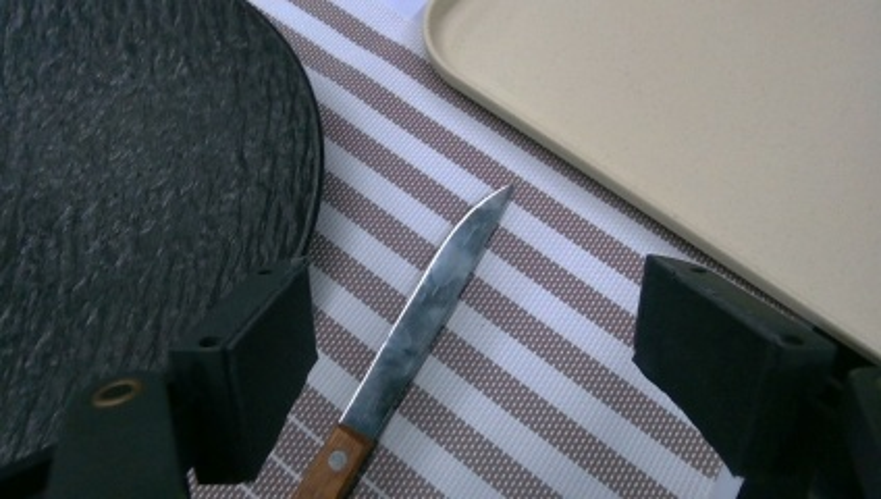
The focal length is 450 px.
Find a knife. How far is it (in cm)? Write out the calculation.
Position in the image: (426, 302)
Edge pixels: (389, 334), (426, 356)
Apparent span = sqrt((426 - 389)^2 + (356 - 334)^2) = 43 px
True span ≈ 1.6 cm
Depth = focal length * true span / apparent span = 450 * 1.6 / 43 = 16.7 cm
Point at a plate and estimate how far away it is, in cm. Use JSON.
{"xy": [136, 188], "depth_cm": 18.4}
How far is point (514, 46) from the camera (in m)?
0.212
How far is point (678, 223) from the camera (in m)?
0.180
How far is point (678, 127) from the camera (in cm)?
19.9
